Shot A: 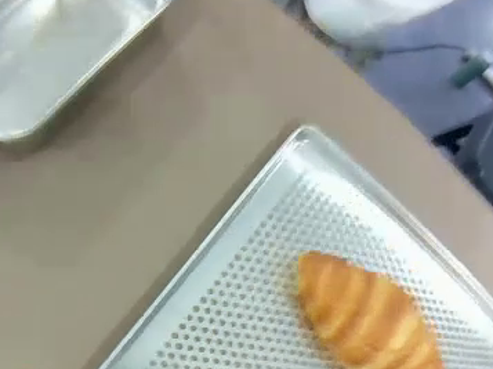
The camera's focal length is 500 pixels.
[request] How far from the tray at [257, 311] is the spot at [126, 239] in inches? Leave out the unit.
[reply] 4.3
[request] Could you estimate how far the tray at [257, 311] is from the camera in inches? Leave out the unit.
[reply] 14.1
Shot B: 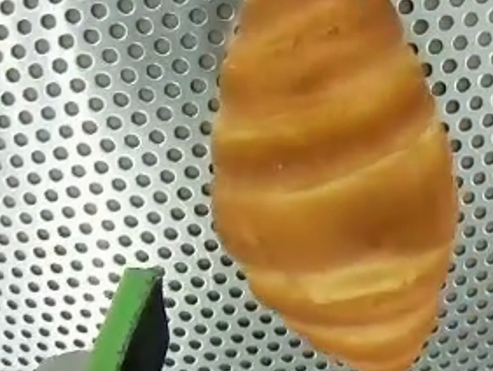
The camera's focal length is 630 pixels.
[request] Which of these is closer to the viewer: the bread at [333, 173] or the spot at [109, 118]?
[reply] bread at [333, 173]
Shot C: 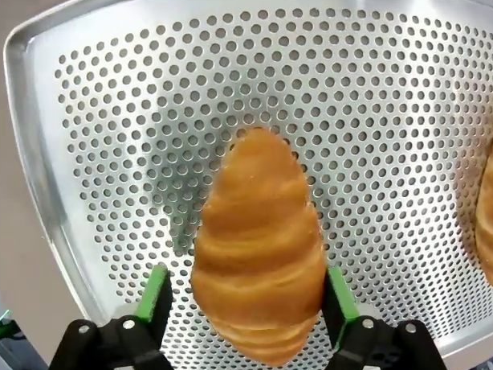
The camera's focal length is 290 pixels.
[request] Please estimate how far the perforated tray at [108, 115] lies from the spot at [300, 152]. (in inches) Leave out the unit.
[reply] 3.9
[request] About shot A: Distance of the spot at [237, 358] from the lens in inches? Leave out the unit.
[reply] 13.6
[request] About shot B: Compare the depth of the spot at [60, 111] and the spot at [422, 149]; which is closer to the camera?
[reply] spot at [422, 149]
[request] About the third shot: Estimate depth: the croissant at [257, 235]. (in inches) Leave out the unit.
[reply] 4.7
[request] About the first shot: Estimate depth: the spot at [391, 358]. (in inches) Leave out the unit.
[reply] 13.2
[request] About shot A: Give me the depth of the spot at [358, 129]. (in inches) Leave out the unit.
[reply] 16.8
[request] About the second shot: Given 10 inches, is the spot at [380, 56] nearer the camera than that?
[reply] yes
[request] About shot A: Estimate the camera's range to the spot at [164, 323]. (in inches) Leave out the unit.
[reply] 13.2
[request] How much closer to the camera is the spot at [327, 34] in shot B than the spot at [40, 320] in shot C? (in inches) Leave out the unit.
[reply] 1.5
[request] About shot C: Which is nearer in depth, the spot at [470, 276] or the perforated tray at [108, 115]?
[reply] perforated tray at [108, 115]
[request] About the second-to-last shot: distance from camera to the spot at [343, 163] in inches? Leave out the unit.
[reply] 6.0
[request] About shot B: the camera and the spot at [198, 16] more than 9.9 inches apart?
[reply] no
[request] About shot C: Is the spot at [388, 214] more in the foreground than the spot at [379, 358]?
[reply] no
